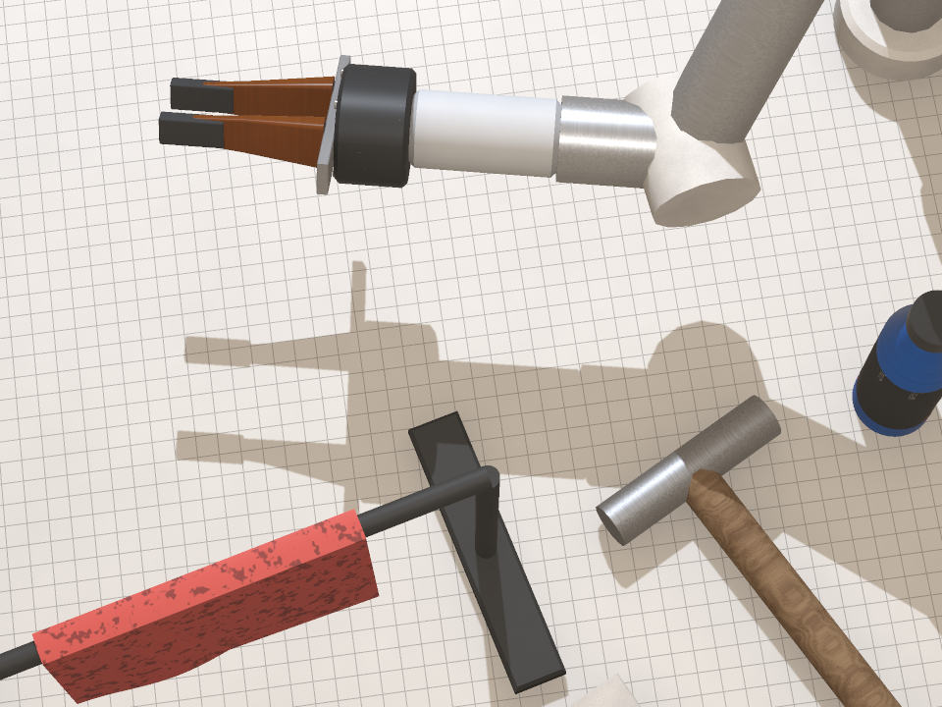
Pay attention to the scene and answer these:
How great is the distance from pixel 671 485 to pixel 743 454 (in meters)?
0.046

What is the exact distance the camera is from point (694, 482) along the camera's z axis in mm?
1302

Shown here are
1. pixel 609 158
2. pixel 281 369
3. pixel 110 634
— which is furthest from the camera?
pixel 281 369

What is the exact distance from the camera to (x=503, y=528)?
51.44 inches

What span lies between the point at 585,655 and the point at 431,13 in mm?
400

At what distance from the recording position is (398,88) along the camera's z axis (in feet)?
4.064

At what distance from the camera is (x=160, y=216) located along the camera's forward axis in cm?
137.7

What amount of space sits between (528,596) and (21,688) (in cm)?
28.3

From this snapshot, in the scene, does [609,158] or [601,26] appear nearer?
[609,158]

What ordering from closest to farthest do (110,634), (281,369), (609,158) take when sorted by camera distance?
(110,634)
(609,158)
(281,369)

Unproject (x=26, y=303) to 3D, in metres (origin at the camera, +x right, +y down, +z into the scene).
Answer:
(-0.257, -0.029, 1.360)

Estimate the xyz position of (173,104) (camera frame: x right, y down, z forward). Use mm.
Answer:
(-162, -135, 1278)

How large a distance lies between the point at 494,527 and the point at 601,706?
0.357 ft

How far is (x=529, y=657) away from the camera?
128.4 centimetres

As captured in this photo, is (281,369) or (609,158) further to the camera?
(281,369)

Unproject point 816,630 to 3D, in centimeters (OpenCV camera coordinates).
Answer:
(18.7, 15.0, 127.5)

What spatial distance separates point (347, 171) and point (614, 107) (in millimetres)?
145

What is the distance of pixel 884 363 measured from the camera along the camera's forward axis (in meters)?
1.250

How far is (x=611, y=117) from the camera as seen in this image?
4.067 ft

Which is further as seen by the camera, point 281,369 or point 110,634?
point 281,369

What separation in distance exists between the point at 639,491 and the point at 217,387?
9.79 inches

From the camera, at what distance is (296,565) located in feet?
3.738

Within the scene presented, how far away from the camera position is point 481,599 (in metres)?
1.294
